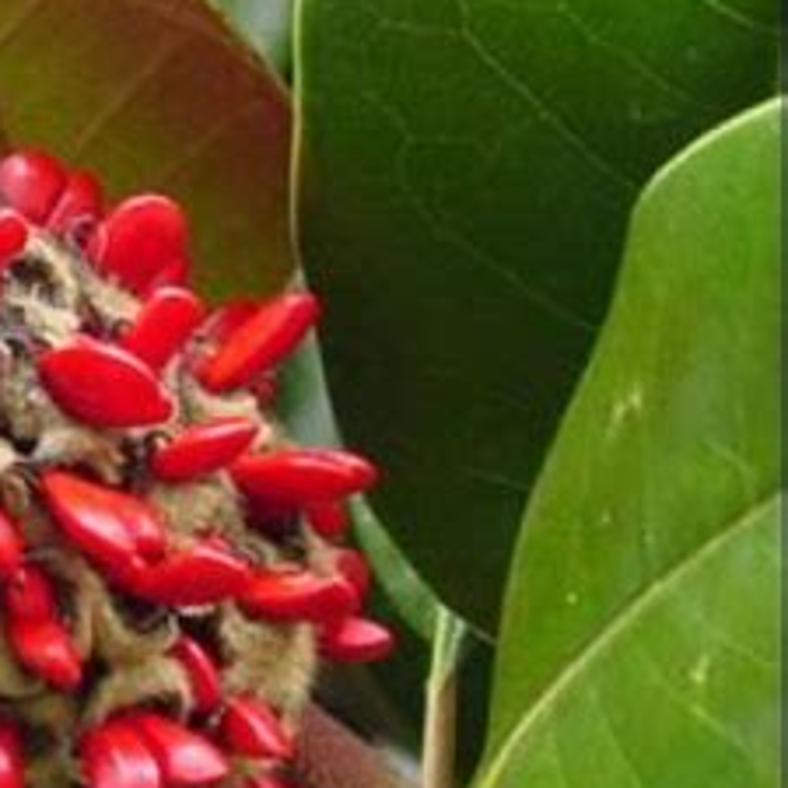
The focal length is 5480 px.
What depth does the camera see the red berry-like seed at pixel x=103, y=386 at? I need it in mm. Format: JSON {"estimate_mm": 470}
will need to grip the red berry-like seed at pixel x=103, y=386, how wide is it
I need it in mm. Format: JSON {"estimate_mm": 7}
Estimate the physical length of the red seed at pixel x=302, y=478 from the picture. I need it in mm. Format: JSON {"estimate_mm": 12}
What's the biggest dimension of the red berry-like seed at pixel x=103, y=386? I need it in mm. Format: JSON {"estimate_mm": 12}
Need depth of the red seed at pixel x=302, y=478 from the camera. I need it in mm. Format: JSON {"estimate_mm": 488}
